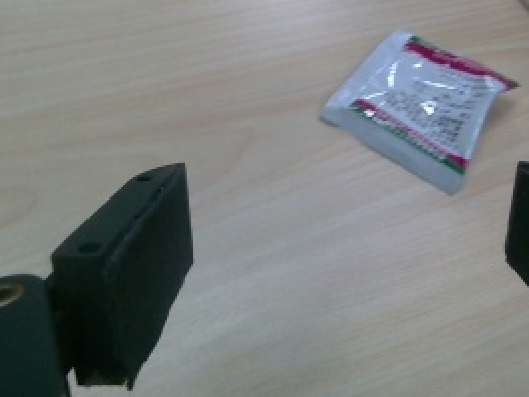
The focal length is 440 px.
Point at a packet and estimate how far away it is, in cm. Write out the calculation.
Position in the image: (411, 105)
Opposite edges: (356, 69), (478, 136)
Size in pixels = √((478 - 356)² + (136 - 69)²) = 139 px
Actual size ≈ 6.6 cm
Depth = focal length × actual size / size in pixels = 440 × 6.6 / 139 = 20.9 cm
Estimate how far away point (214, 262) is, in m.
0.17
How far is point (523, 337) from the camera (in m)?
0.17
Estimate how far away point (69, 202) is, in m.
0.17
